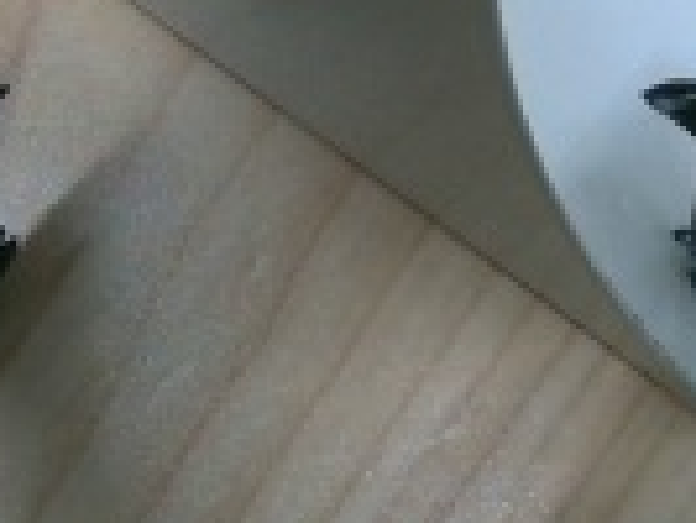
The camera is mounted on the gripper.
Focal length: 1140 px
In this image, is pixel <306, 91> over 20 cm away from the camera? no
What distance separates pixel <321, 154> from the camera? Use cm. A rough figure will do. 11 cm
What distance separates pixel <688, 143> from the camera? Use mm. 113 mm
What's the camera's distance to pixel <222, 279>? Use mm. 107 mm
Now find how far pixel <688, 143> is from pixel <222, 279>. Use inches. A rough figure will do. 2 in
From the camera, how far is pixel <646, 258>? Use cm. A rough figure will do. 11 cm
